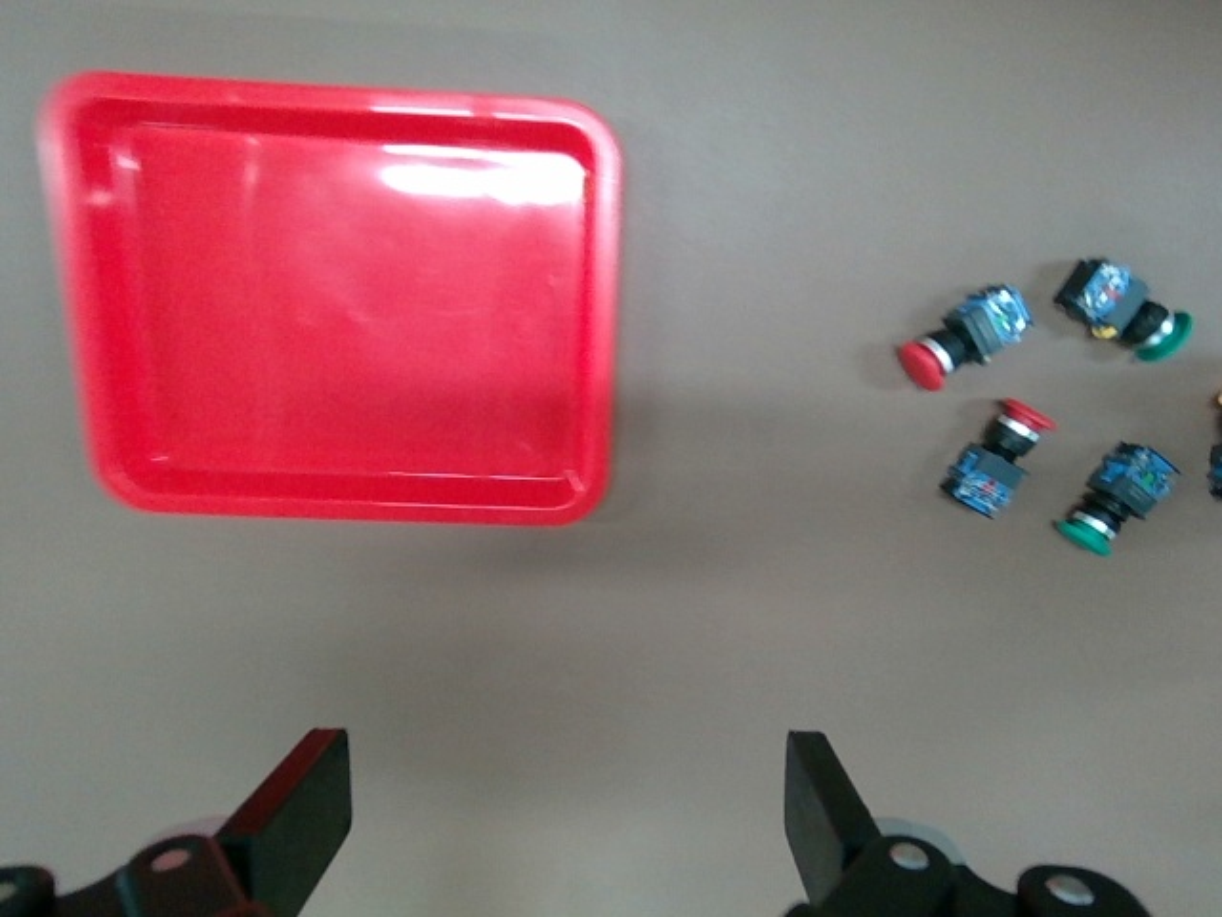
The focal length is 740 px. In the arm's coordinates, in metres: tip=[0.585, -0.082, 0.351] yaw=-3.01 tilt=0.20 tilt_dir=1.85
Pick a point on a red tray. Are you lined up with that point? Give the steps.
Red tray: pixel (340, 295)
Going straight down, the gripper lands at: (585, 419)
Gap right in the image ≈ -0.158 m
Gap up in the image ≈ 0.081 m
Image right, in the arm's axes = (cos(yaw), sin(yaw)) = (cos(-3.01), sin(-3.01)) = (-0.991, -0.131)
Image up, in the arm's axes = (-sin(yaw), cos(yaw)) = (0.131, -0.991)
Move = gap right × image right + gap up × image up = -0.158 × (-0.991, -0.131) + 0.081 × (0.131, -0.991) = (0.167, -0.060) m
Target = tip + move = (0.585, -0.082) + (0.167, -0.060) = (0.752, -0.142) m
Length of the move = √(0.167² + (-0.060)²) = 0.177 m
Lined up (within 0.02 m)? 0.177 ≥ 0.02, so no
